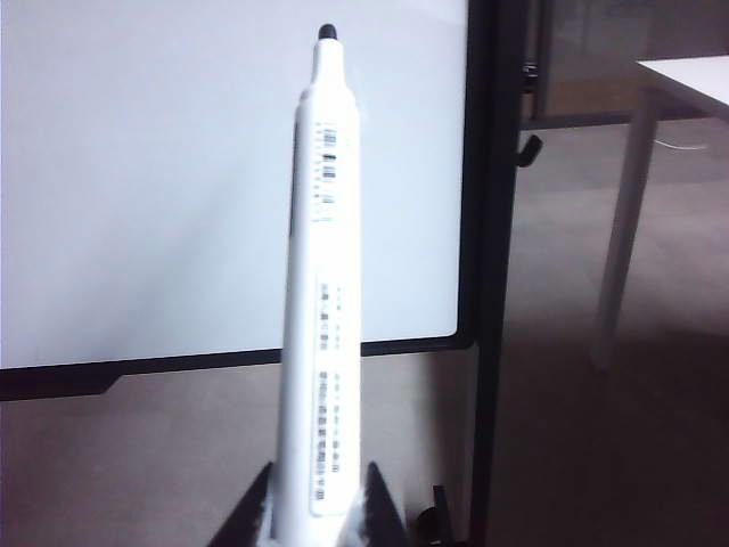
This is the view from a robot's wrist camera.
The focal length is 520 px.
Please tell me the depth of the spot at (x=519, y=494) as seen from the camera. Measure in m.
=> From the look of it, the spot at (x=519, y=494) is 1.076 m from the camera.
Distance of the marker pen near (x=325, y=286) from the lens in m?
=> In camera coordinates, the marker pen near (x=325, y=286) has a depth of 0.092 m.
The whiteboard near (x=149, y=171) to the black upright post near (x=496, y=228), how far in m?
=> The real-world distance between the whiteboard near (x=149, y=171) and the black upright post near (x=496, y=228) is approximately 0.260 m.
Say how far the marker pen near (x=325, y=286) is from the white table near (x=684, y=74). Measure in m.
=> The 3D distance between the marker pen near (x=325, y=286) and the white table near (x=684, y=74) comes to 1.054 m.
